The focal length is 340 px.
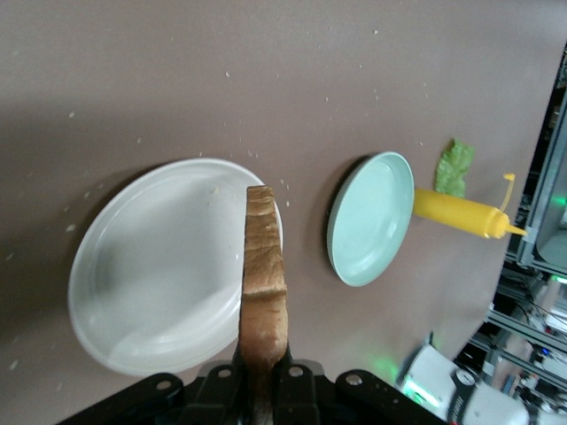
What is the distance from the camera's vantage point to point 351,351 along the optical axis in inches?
24.61

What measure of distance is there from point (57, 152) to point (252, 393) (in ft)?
0.683

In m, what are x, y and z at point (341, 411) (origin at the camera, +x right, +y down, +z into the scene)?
(0.017, 0.060, 0.104)

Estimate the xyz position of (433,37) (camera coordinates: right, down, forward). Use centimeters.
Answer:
(22.6, -27.5, 52.3)

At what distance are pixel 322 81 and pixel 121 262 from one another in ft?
0.916

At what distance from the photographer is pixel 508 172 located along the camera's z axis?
1.038 m

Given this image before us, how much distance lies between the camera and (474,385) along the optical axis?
0.806 metres

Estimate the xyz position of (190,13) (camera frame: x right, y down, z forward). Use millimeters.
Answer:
(-75, -158, 265)

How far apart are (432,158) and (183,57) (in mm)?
510

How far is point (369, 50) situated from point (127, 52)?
11.78 inches

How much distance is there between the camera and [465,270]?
101.4 cm

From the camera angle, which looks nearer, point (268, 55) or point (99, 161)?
point (99, 161)

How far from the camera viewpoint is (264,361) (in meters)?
0.123

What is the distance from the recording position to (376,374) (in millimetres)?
740

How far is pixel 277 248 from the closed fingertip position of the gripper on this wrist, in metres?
0.048

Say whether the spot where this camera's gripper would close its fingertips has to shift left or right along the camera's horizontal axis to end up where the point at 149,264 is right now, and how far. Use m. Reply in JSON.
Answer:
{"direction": "left", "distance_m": 0.105}

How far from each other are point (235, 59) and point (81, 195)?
0.559 feet

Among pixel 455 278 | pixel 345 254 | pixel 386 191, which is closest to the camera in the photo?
pixel 345 254

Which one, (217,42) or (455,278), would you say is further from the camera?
(455,278)

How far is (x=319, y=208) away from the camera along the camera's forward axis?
443 millimetres

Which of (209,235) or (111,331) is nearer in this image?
(111,331)

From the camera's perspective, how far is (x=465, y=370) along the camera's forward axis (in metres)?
0.850

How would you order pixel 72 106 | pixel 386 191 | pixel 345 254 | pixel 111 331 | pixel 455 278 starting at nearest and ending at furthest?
pixel 72 106 → pixel 111 331 → pixel 345 254 → pixel 386 191 → pixel 455 278

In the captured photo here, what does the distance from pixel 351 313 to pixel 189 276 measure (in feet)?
1.147

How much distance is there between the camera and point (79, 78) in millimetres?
227

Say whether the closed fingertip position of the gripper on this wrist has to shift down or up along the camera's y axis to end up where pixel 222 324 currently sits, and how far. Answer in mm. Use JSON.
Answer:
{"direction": "down", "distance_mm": 50}

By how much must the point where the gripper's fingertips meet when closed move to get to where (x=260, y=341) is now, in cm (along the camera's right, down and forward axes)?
(0.1, -1.7, -4.0)
